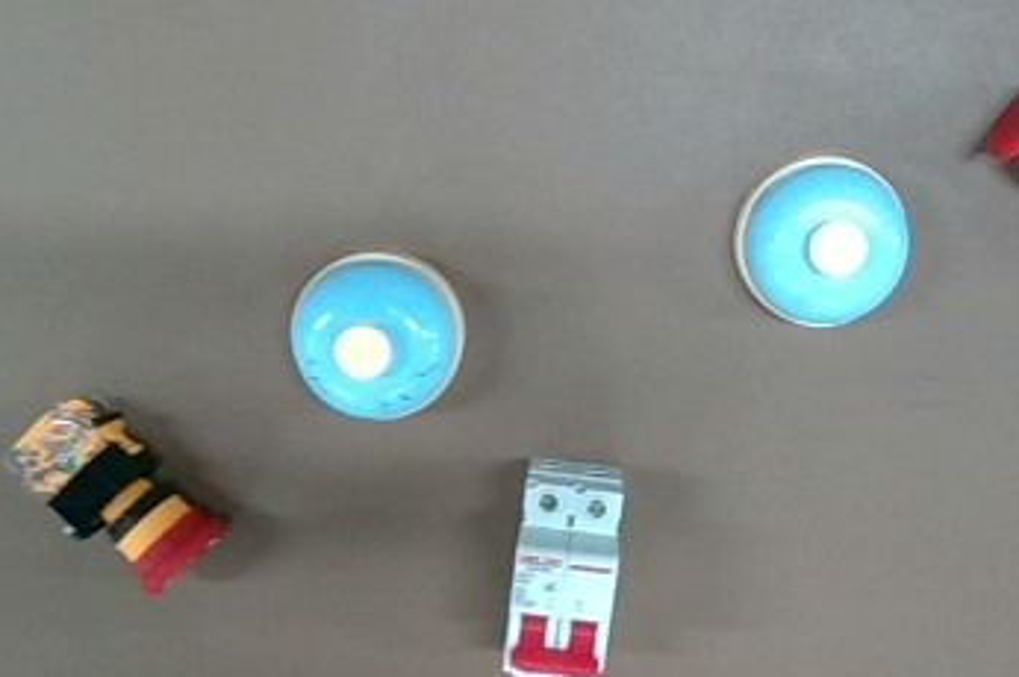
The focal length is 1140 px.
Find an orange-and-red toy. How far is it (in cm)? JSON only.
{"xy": [75, 457], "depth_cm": 41.9}
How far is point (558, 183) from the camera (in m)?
0.43
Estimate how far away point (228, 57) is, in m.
0.42
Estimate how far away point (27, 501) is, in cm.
45.2
